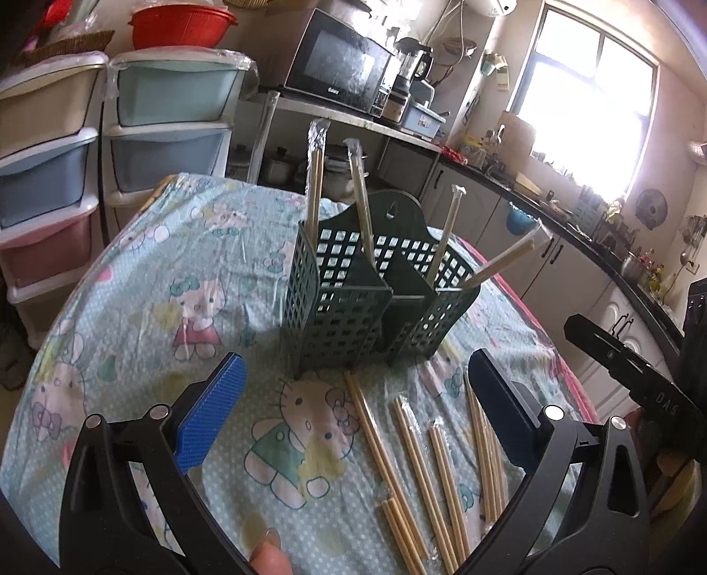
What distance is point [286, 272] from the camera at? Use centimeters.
35.6 cm or so.

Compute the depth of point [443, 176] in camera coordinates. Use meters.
1.459 m from the camera.

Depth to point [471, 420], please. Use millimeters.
Approximately 252 mm.

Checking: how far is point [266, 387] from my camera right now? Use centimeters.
Somewhere near 21.5 cm.

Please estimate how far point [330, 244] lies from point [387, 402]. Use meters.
approx 0.159 m

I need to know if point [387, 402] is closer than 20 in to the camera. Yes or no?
yes

